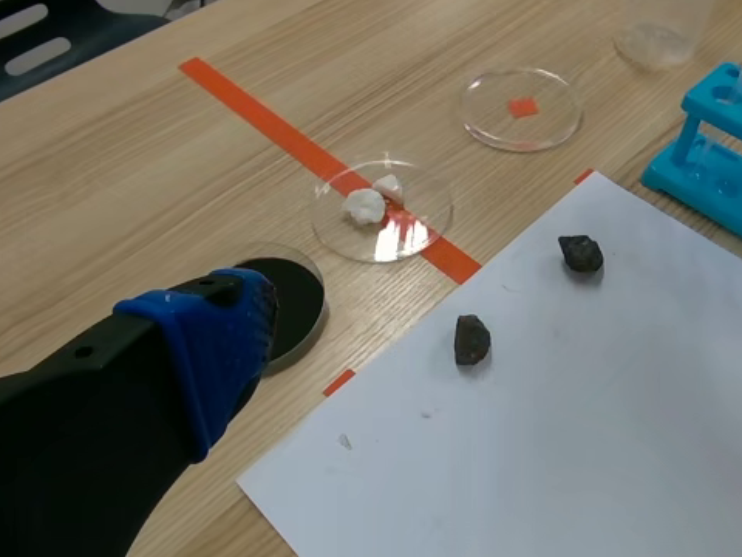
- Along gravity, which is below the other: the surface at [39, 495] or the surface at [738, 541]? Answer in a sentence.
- It's the surface at [738, 541].
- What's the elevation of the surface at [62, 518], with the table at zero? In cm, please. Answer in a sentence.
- Its height is 22.6 cm.
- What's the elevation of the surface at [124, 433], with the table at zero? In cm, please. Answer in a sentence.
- It's 22.2 cm up.
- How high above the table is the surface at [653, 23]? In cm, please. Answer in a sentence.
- Its height is 3.7 cm.
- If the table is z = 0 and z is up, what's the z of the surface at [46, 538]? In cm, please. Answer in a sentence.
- Its height is 22.7 cm.
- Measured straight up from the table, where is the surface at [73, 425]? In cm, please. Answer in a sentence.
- Its height is 23.1 cm.
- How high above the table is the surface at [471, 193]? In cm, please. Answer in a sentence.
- Its height is 0.0 cm.
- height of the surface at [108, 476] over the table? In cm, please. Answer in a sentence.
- It's 22.1 cm up.
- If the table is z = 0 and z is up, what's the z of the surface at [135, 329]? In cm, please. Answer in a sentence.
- It's 22.6 cm up.
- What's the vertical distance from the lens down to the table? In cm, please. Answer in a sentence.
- It's 29.7 cm up.
